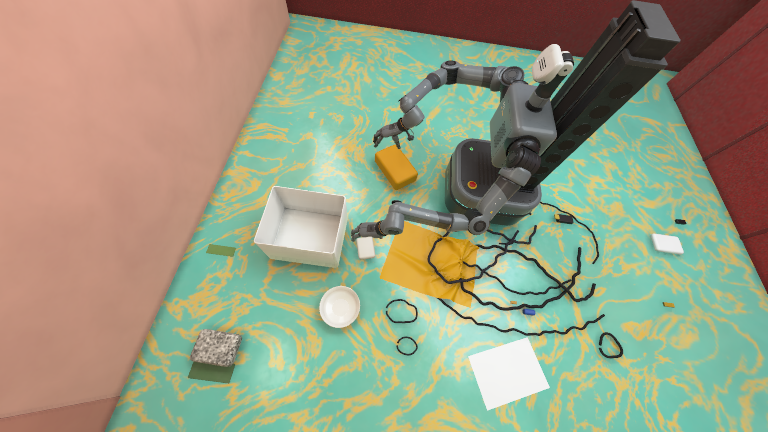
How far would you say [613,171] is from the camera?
186.8 cm

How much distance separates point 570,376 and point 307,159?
70.54 inches

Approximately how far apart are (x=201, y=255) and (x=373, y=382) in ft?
3.451

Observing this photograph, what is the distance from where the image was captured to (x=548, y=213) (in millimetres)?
1686

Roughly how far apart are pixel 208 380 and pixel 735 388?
2443 millimetres

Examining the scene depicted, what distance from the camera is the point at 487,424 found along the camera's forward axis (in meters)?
1.199

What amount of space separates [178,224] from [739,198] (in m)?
3.246

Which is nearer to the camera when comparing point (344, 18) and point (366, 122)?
point (366, 122)

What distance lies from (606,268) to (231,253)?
2036 millimetres

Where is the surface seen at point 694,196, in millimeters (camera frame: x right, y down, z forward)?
(2037, -128, 1827)

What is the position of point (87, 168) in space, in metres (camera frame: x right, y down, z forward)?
(-0.958, -0.154, 0.900)

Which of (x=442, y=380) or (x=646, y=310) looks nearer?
(x=442, y=380)

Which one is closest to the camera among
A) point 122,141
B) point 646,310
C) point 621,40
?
point 621,40

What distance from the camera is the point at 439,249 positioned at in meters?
1.532

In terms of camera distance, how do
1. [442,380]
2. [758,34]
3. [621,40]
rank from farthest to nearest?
[758,34], [442,380], [621,40]

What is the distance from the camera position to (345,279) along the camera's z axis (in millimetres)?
1423

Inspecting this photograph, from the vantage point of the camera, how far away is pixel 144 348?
4.023 feet

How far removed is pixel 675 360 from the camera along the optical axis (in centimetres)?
137.1

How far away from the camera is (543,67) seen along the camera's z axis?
0.942 metres

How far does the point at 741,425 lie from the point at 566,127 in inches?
63.36

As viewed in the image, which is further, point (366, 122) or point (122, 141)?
point (366, 122)

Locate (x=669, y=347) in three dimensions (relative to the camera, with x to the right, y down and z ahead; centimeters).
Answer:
(143.1, 65.9, 139.6)

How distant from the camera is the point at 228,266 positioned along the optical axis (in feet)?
4.618
